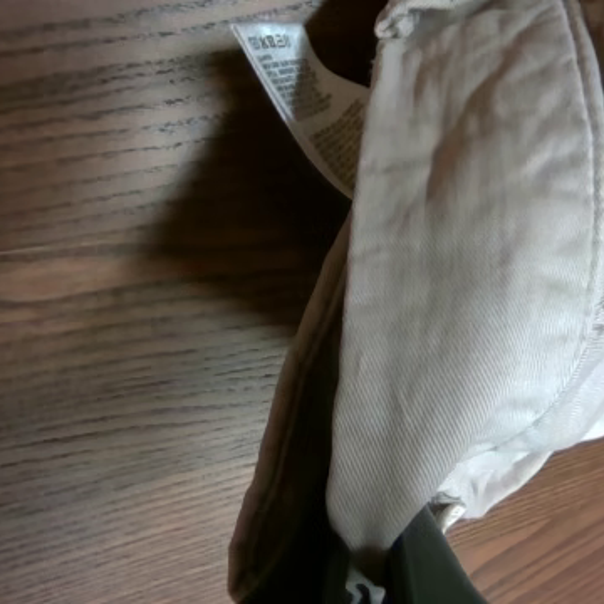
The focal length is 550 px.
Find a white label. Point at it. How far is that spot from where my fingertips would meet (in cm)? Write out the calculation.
Where the fingertips would meet: pixel (361, 496), depth ≈ 9.5 cm
White label: pixel (319, 101), depth ≈ 16.2 cm
Ahead = object depth - fingertip depth = 16.2 - 9.5 = 6.7 cm
Right of the fingertips ≈ -1.3 cm
Down from the fingertips ≈ -9.4 cm
Distance = √(ahead² + right² + down²) = √(6.7² + (-1.3)² + (-9.4)²) = 11.6 cm
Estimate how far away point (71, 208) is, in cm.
14.6
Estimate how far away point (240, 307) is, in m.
0.174
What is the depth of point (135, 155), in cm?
14.9
